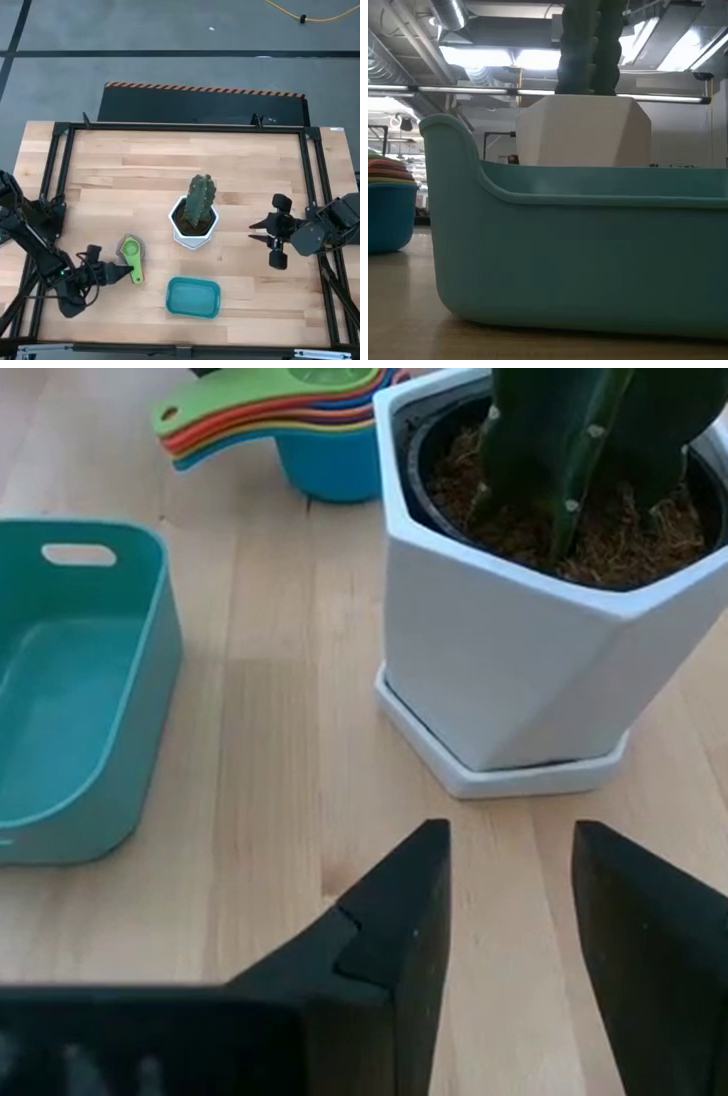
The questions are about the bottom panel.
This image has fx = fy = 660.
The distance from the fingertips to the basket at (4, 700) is 30.9 cm.
